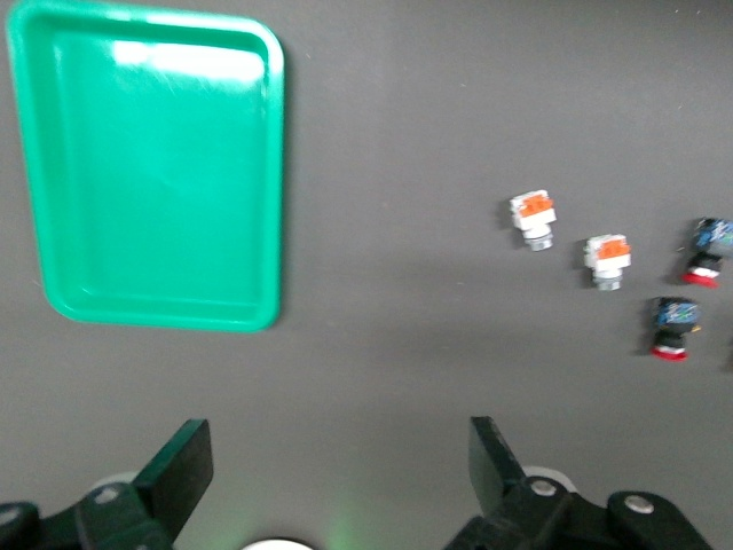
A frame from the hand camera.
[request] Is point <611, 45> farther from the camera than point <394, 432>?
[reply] No.
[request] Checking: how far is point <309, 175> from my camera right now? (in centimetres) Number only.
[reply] 49.9
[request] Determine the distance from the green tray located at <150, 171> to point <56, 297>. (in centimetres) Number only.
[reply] 18.3
